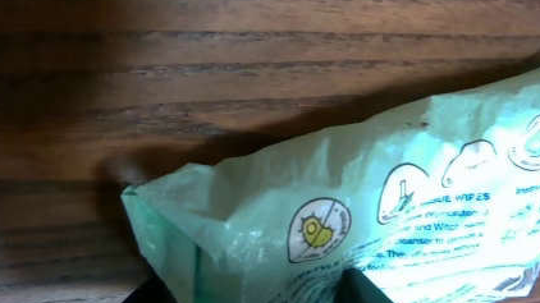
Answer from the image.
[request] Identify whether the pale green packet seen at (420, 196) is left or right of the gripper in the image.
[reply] right
